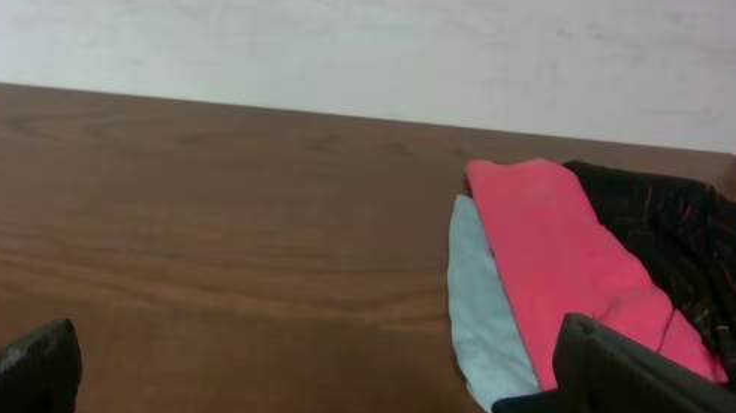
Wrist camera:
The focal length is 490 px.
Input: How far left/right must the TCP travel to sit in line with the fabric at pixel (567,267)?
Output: It comes to 0.192 m right.
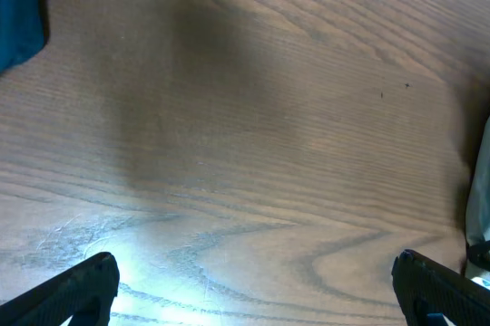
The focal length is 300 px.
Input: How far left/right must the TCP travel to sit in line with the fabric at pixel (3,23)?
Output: It comes to 0.161 m left.
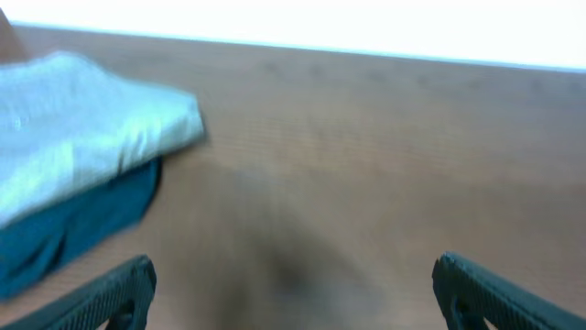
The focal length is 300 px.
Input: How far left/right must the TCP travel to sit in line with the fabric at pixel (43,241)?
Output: It comes to 0.217 m left.
